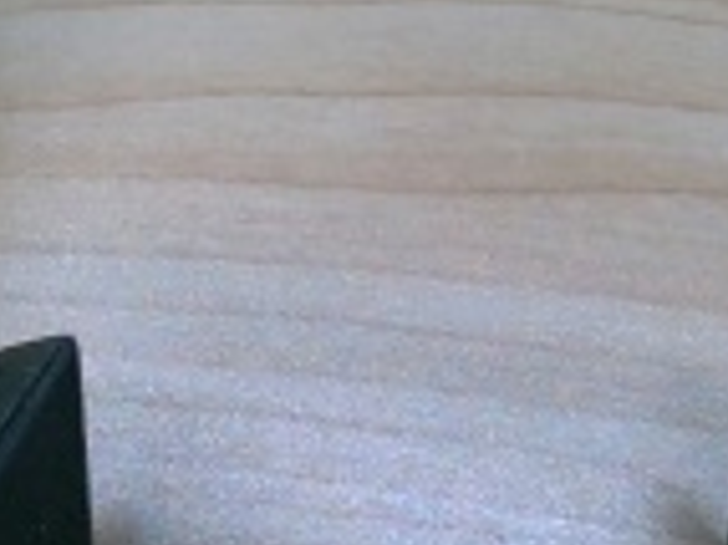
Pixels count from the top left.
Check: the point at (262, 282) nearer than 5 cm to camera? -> no
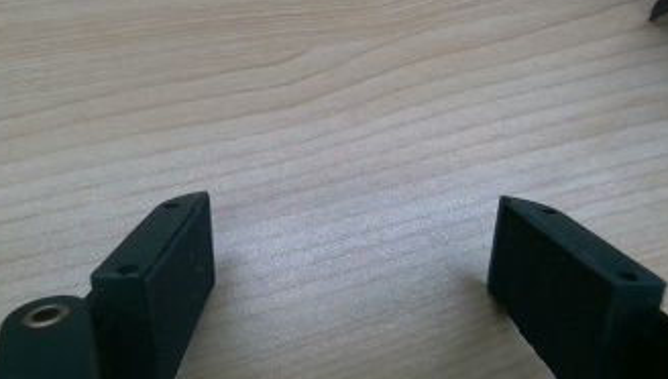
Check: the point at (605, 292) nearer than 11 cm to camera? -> yes
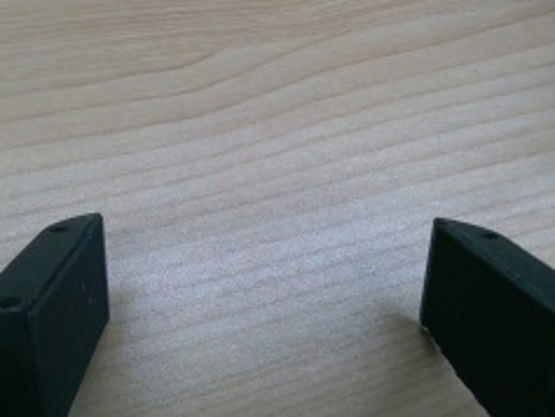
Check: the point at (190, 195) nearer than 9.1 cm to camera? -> no
